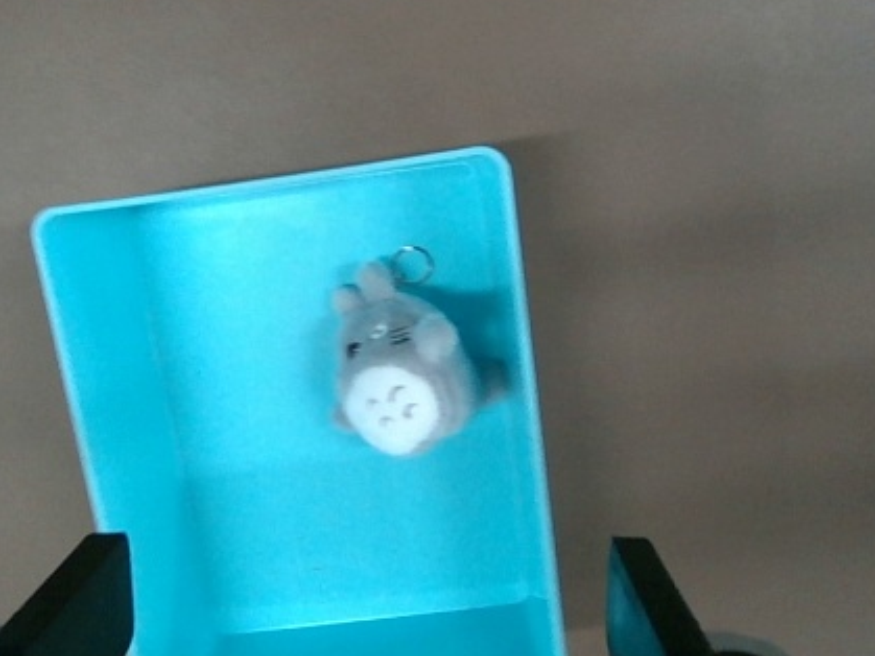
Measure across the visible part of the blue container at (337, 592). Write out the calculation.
Actual size: about 24.4 cm
Opposite edges: (91, 493), (539, 429)
Apparent size = sqrt((539 - 91)^2 + (493 - 429)^2) = 453 px
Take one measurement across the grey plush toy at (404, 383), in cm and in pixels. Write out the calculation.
Actual size: about 9.4 cm
Opposite edges: (340, 320), (454, 433)
Apparent size = sqrt((454 - 340)^2 + (433 - 320)^2) = 161 px
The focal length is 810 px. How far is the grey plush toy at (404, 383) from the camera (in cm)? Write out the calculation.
Depth = focal length * actual size / apparent size = 810 * 9.4 / 161 = 47.3 cm
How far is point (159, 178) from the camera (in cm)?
49.9
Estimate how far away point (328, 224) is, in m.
0.50
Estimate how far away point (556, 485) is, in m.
0.53
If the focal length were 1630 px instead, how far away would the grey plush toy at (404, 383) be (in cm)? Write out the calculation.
Depth = focal length * actual size / apparent size = 1630 * 9.4 / 161 = 95.2 cm
